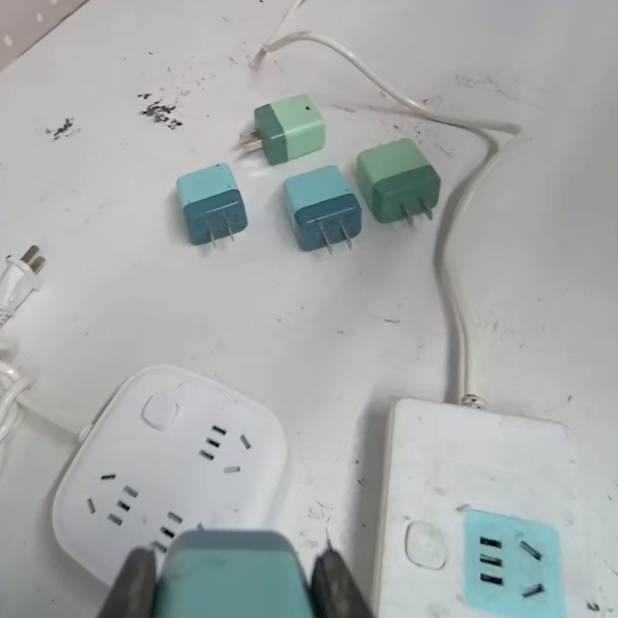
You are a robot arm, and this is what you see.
is the teal plug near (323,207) closer to the camera than the square white socket block near (470,460) or farther? one word please
Answer: farther
Relative to the white round socket block near (165,473), where is the teal plug near (323,207) along the camera's left/right, up/down and forward/back axes? I need it in mm. Roughly is fine.
Answer: right: 89, then up: 127, then forward: 89
Given a maximum jaw aperture of 19 mm, is the teal plug too wide to be grasped between the jaws? Write 1 for yes and 0 for no.
Answer: 1
To bring the square white socket block near (470,460) to the white round socket block near (165,473), is the motion to the right or to the left in the image?
Answer: left
The teal plug is the goal: which vertical direction on screen gets the square white socket block near (470,460) there?
Answer: up
